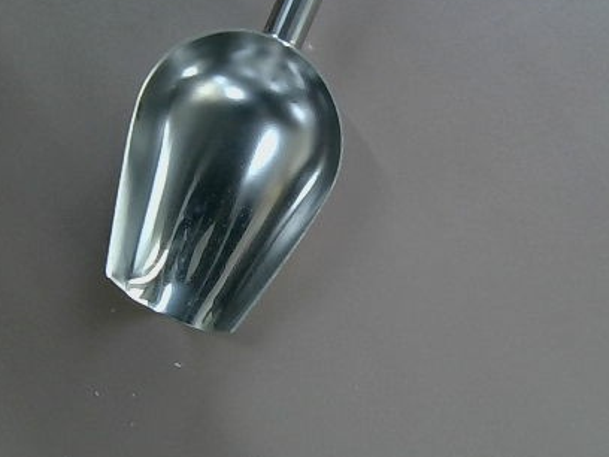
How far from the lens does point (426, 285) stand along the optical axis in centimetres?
34.7

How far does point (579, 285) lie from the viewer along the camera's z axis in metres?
0.34

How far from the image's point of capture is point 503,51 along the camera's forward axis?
34.4 cm

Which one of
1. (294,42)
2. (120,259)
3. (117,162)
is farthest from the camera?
(117,162)

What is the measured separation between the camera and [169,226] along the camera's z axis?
332mm

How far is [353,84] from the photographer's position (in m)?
0.35

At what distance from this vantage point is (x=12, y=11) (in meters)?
0.36

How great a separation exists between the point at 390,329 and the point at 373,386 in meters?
0.03

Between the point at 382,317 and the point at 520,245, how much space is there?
7.9 centimetres

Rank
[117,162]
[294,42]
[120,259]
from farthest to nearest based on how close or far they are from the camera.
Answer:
1. [117,162]
2. [120,259]
3. [294,42]

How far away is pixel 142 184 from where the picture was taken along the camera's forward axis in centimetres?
32.6

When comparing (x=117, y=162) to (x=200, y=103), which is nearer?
(x=200, y=103)

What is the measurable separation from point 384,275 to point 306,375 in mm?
65

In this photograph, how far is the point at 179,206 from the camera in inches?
12.99

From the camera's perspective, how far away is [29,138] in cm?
35.9

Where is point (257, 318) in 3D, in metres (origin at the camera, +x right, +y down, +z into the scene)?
(-0.024, 0.046, 0.353)

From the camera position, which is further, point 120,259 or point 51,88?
point 51,88

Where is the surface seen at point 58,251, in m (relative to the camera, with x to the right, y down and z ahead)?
(-0.124, 0.012, 0.359)

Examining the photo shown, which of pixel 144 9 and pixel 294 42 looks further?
pixel 144 9

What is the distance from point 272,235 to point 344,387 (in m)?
0.09

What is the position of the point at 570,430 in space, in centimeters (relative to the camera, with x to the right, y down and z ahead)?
(13.6, 10.4, 34.4)

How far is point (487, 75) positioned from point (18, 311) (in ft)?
0.87
